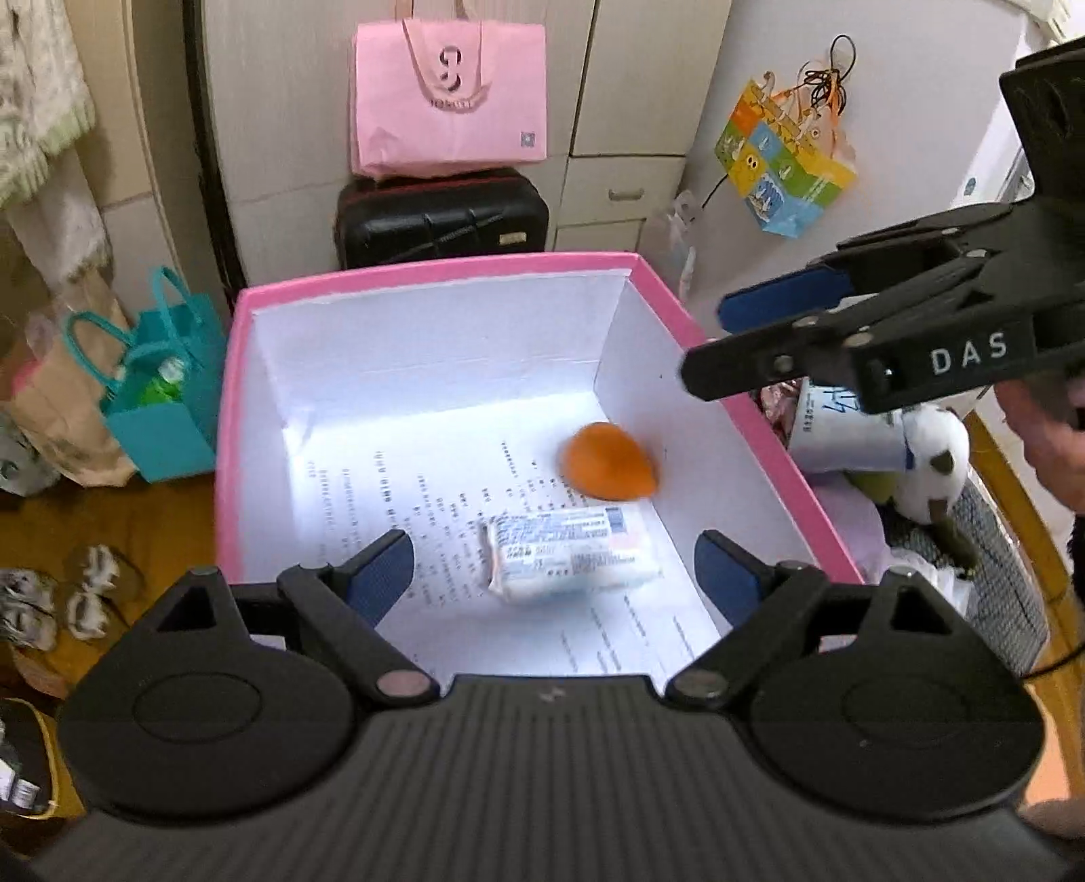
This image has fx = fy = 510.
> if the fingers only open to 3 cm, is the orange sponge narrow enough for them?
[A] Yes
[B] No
B
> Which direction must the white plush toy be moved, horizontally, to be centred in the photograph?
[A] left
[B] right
A
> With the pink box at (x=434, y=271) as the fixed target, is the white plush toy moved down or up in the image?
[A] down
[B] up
B
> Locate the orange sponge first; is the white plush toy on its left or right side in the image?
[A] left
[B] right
B
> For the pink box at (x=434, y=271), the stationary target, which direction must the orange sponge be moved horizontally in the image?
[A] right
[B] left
B
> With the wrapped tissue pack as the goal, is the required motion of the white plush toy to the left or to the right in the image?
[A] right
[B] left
B
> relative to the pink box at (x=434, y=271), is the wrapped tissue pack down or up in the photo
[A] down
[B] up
A
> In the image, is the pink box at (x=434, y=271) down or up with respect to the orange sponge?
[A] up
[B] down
A
